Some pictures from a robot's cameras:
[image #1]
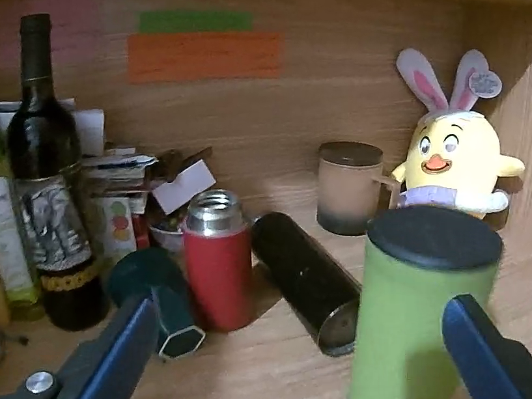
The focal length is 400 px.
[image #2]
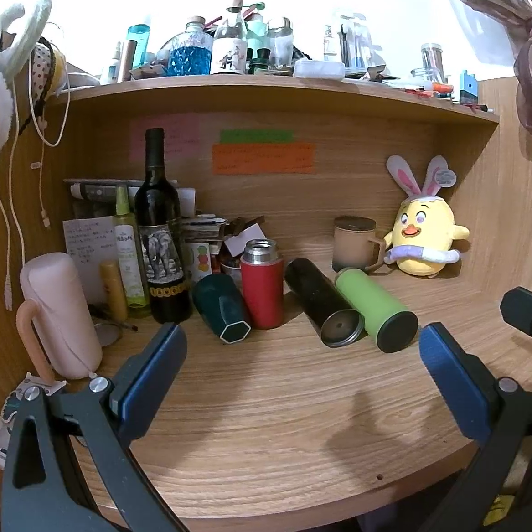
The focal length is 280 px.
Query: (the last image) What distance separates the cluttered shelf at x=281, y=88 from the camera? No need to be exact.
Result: 33 cm
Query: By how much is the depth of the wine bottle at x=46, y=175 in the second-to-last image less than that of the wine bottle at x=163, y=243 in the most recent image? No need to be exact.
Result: 7 cm
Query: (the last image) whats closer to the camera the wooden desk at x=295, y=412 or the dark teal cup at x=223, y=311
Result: the wooden desk
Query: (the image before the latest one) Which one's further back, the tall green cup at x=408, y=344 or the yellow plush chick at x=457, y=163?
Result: the yellow plush chick
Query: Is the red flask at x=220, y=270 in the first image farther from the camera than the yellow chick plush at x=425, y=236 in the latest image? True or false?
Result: false
